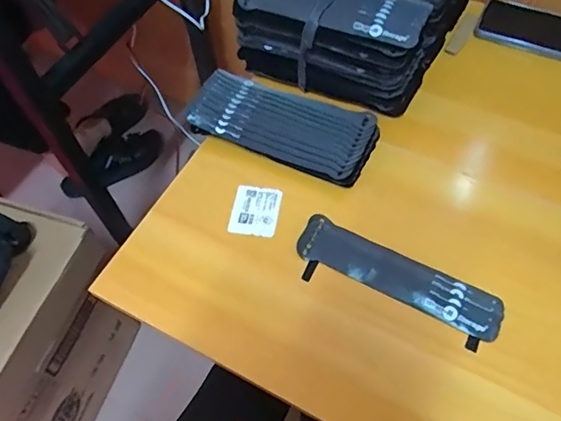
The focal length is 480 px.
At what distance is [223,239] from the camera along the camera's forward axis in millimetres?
492

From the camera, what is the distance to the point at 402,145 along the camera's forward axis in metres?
0.560

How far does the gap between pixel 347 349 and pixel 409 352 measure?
0.180 feet

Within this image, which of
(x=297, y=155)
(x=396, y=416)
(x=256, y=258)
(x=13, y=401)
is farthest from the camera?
(x=13, y=401)

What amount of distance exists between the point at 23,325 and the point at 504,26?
73.9 centimetres

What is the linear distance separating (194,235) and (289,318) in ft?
0.422

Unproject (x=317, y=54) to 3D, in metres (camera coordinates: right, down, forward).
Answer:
(0.041, -0.172, 0.528)

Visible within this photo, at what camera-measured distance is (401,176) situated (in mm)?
537

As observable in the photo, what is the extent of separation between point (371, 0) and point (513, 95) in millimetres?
219

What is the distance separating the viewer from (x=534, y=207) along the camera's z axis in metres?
0.513

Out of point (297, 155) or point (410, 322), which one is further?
point (297, 155)

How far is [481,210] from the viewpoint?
518mm

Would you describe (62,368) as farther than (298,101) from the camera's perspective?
Yes

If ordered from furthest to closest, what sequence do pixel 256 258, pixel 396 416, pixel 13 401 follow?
1. pixel 13 401
2. pixel 256 258
3. pixel 396 416

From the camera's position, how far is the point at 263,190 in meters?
0.526

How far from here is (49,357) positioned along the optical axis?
0.690 m

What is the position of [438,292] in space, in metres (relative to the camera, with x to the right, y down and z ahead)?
(0.149, 0.077, 0.452)

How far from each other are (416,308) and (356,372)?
8.3 cm

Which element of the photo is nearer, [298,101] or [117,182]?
[298,101]

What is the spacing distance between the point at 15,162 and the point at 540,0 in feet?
3.673

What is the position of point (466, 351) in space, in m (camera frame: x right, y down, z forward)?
(0.165, 0.125, 0.426)

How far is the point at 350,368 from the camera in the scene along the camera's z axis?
16.90 inches

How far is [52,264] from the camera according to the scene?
64.3 cm
